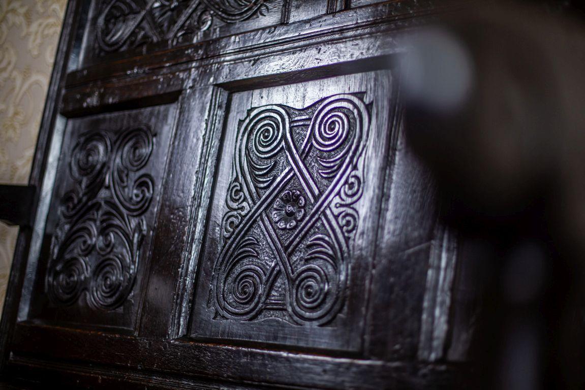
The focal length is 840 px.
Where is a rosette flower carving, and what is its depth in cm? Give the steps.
Location: (288, 209)
Opposite edges: (281, 228), (297, 190)
Apparent size = √((297 - 281)² + (228 - 190)²) = 41 px
Physical size ≈ 4.6 cm
Depth = focal length · physical size / apparent size = 840 · 4.6 / 41 = 94.2 cm
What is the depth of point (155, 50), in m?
1.074
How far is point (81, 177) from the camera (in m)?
1.100
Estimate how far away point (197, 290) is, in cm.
94.6
